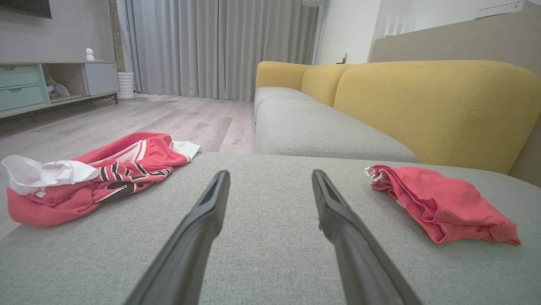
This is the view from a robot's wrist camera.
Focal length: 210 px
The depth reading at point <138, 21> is 10.3ft.
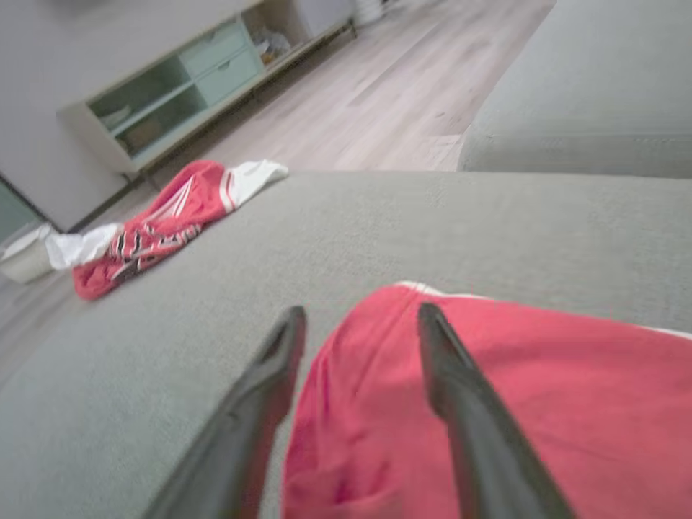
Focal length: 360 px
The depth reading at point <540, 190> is 0.9ft.
